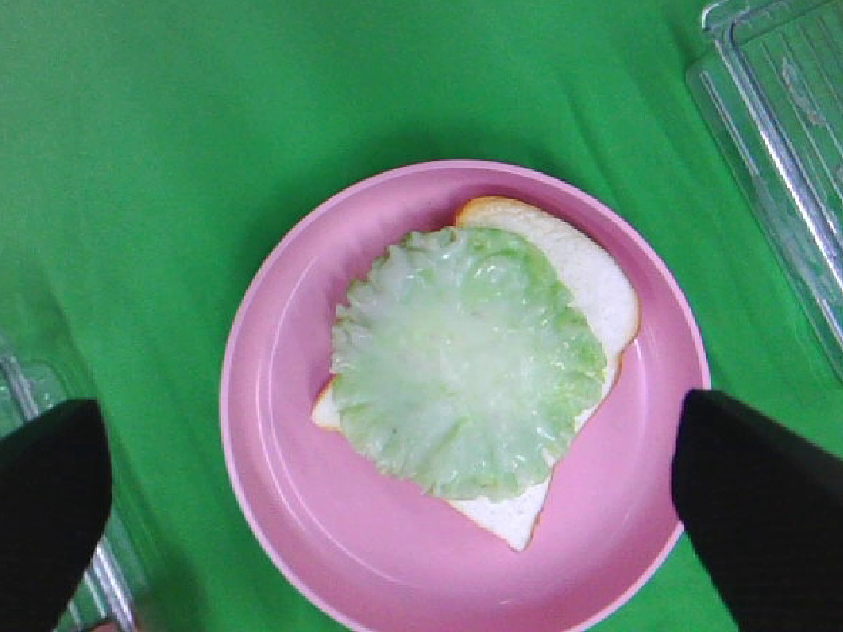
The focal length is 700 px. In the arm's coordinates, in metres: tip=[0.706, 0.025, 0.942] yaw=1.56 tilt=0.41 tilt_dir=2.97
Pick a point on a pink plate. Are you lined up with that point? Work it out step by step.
Pink plate: at (376, 553)
Where the gripper would land: (352, 350)
Offset right in the image ≈ 0.013 m
Offset up in the image ≈ -0.090 m
Image right, in the arm's axes = (cos(yaw), sin(yaw)) = (cos(1.56), sin(1.56)) = (0.011, 1.000)
Image up, in the arm's axes = (-sin(yaw), cos(yaw)) = (-1.000, 0.011)
Move = offset right × image right + offset up × image up = 0.013 × (0.011, 1.000) + (-0.090) × (-1.000, 0.011) = (0.090, 0.012) m
New position = tip + move = (0.706, 0.025) + (0.090, 0.012) = (0.796, 0.037) m
Distance to move = √(0.090² + 0.012²) = 0.091 m
Lined up (within 0.02 m)? 0.091 ≥ 0.02, so no
